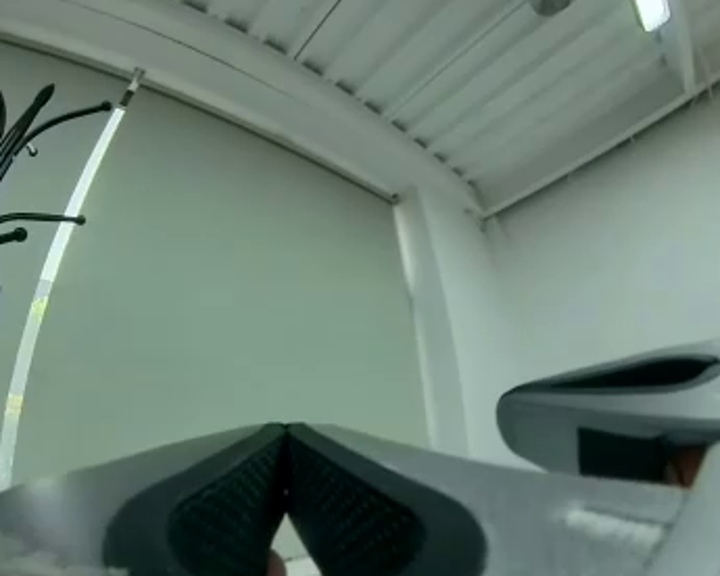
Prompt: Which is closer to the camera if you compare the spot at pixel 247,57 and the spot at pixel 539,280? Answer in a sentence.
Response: Looking at the spot at pixel 247,57 and the spot at pixel 539,280, the camera sits closer to the spot at pixel 247,57.

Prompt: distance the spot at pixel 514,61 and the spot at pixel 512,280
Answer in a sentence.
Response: A straight line from the spot at pixel 514,61 to the spot at pixel 512,280 would be 1.56 m long.

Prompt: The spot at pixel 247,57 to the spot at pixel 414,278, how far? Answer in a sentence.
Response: The vector from the spot at pixel 247,57 to the spot at pixel 414,278 has a length of 1.53 m.

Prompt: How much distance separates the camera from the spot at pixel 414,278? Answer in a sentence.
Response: The z-distance from the camera to the spot at pixel 414,278 is 1.95 m.

